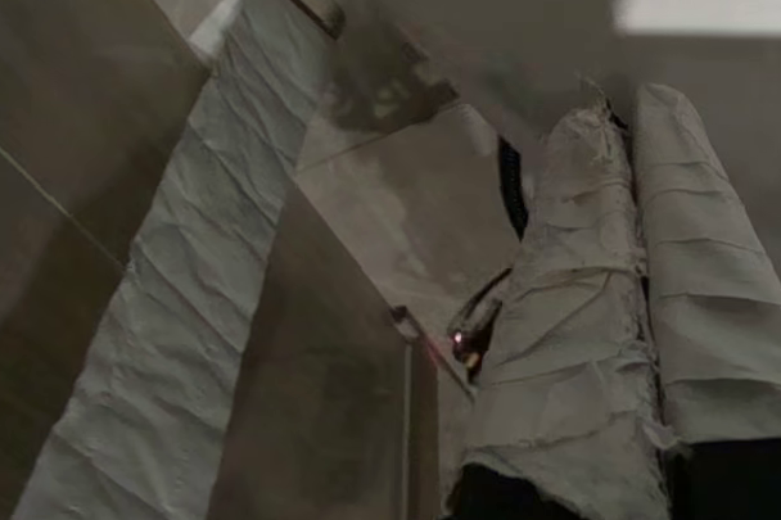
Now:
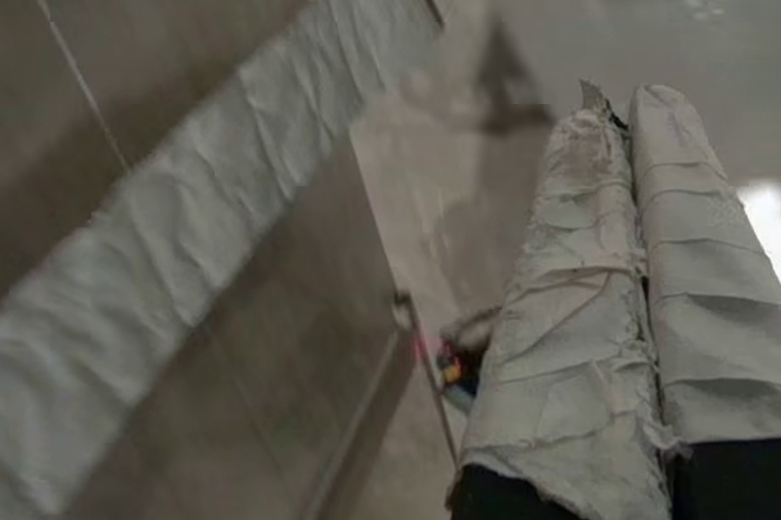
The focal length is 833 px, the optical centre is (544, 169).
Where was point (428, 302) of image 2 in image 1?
[425, 305]
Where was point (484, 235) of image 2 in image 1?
[451, 219]
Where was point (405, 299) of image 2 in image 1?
[402, 314]
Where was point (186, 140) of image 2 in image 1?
[172, 189]
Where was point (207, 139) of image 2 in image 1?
[187, 185]
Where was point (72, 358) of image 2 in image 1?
[158, 398]
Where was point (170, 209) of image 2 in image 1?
[182, 253]
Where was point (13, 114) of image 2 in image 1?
out of view
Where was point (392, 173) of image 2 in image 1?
[345, 198]
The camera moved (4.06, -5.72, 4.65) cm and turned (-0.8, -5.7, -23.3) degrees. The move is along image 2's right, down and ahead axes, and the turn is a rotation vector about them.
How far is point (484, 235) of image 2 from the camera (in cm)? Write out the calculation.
In image 1: (451, 219)
Lens distortion: small
Without the rotation = (451, 219) rotated by (0.8, 5.7, 23.3) degrees = (522, 183)
Shift in y = 183 - 235 = -52 px
Pixels from centre = 183 - 169 = 14 px
Depth = (focal length * move down - pixels from centre * move ahead) / shift = (833 * (-5.72) - 14 * 4.65) / (-52) = (-4764.76 - 65.1) / (-52) = -4829.86 / (-52) = 92.9 cm
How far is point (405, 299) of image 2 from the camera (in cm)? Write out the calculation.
In image 1: (402, 314)
Lens distortion: small
Without the rotation = (402, 314) rotated by (0.8, 5.7, 23.3) degrees = (442, 250)
Shift in y = 250 - 299 = -49 px
Pixels from centre = 250 - 169 = 81 px
Depth = (focal length * move down - pixels from centre * move ahead) / shift = (833 * (-5.72) - 81 * 4.65) / (-49) = (-4764.76 - 376.65) / (-49) = -5141.41 / (-49) = 104.9 cm
